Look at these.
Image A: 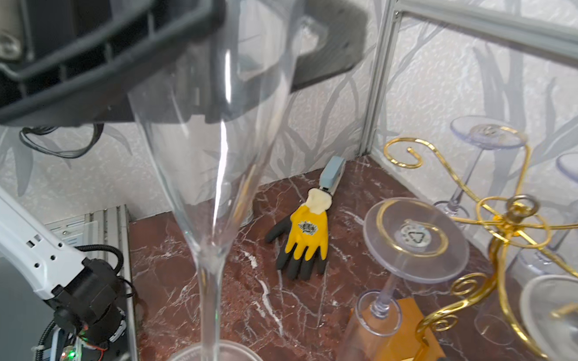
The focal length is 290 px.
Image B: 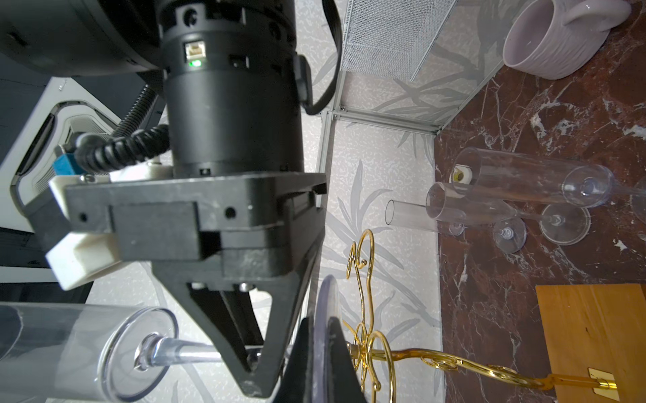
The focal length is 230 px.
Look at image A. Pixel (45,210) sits 66 centimetres from the camera.
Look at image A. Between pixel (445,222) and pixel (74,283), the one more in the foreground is pixel (445,222).
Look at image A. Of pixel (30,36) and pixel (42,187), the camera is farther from pixel (42,187).
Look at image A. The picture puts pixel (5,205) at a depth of 36 centimetres.
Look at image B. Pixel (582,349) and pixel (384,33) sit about 63 centimetres from each other.
